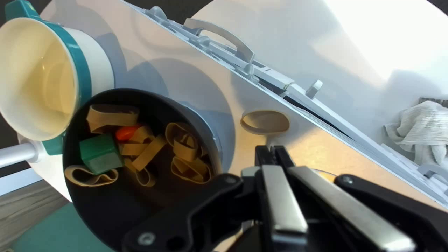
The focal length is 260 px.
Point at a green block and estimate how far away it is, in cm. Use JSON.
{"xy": [100, 153], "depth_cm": 25.8}
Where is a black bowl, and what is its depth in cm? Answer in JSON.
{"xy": [119, 204], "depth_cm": 29.4}
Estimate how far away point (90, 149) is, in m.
0.258
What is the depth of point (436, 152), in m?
0.573
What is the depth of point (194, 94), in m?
0.300
